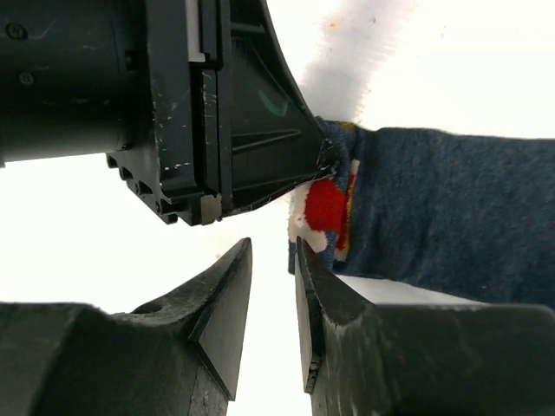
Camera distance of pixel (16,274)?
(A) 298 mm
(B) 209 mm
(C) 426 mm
A
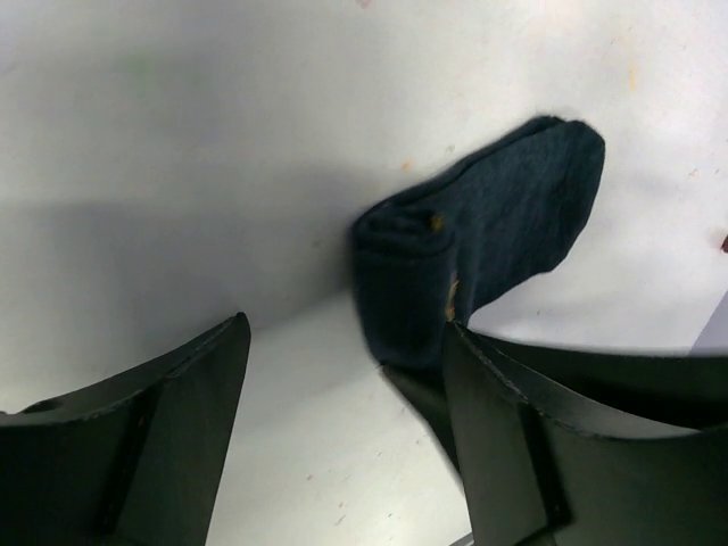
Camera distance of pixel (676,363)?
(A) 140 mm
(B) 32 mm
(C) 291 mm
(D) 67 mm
A
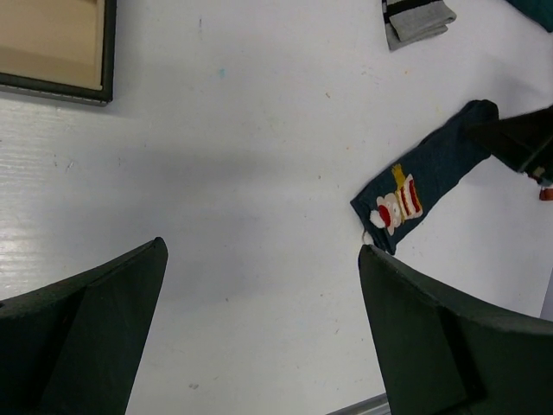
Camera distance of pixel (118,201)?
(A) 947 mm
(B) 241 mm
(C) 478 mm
B
